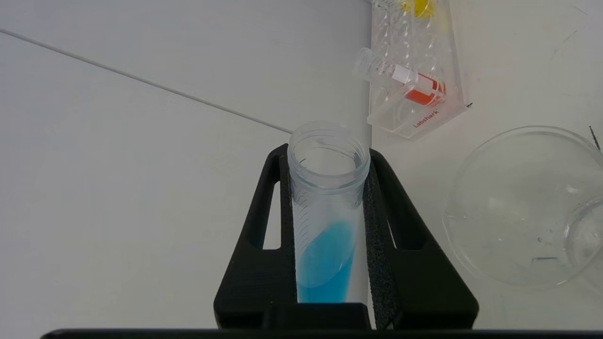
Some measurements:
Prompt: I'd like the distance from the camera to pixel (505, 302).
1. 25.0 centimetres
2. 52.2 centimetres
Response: 1. 25.0 centimetres

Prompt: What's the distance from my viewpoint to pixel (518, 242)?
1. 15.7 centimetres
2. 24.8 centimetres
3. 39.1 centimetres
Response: 2. 24.8 centimetres

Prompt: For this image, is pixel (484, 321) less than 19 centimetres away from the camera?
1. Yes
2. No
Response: 2. No

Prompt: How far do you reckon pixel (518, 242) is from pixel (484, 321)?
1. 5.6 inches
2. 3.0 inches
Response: 2. 3.0 inches

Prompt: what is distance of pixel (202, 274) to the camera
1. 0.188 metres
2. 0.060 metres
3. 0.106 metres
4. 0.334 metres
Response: 4. 0.334 metres

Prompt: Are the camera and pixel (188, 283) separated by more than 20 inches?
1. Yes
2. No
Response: 2. No

